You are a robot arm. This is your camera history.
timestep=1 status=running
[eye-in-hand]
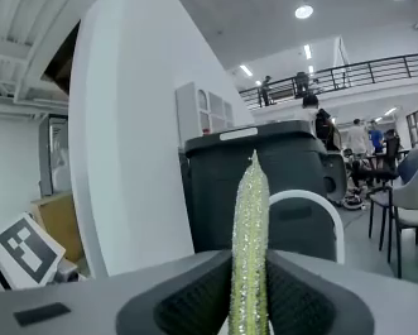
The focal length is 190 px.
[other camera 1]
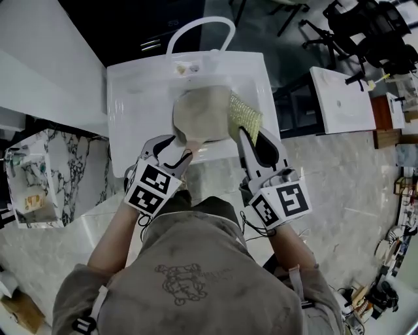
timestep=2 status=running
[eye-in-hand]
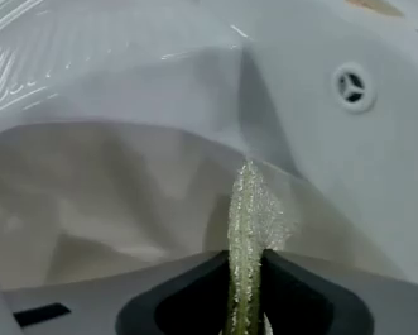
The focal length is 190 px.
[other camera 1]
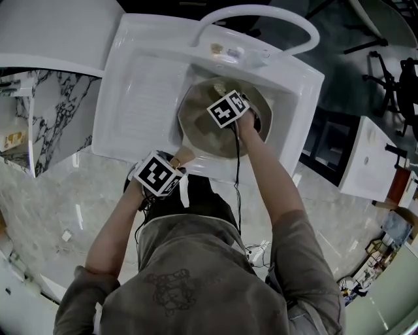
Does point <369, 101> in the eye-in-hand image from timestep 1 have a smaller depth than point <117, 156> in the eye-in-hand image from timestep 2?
No

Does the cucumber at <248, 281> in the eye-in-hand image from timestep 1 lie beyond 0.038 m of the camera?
Yes

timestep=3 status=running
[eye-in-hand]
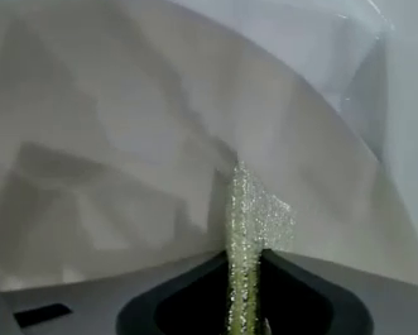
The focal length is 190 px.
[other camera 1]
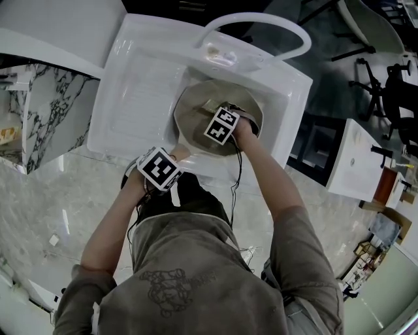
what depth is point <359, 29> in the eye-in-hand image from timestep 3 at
About 0.11 m

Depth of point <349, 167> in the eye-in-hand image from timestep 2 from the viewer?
About 0.10 m

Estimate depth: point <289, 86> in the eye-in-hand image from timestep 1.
About 5.40 m

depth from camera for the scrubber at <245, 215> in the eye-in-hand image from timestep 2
About 0.10 m

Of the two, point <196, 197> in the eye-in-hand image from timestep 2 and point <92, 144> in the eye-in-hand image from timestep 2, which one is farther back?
Point <196, 197> in the eye-in-hand image from timestep 2

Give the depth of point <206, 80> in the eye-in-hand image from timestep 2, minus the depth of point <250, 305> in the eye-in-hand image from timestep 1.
0.07 m

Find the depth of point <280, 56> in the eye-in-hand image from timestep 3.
About 0.13 m

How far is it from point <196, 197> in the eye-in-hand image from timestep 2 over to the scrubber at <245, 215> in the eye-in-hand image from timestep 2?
About 0.06 m

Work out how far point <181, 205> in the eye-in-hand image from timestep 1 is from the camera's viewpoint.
About 0.67 m

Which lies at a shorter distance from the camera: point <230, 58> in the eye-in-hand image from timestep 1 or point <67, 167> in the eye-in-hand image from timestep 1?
Point <67, 167> in the eye-in-hand image from timestep 1

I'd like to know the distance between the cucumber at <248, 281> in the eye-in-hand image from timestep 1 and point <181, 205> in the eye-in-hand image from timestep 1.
About 0.60 m

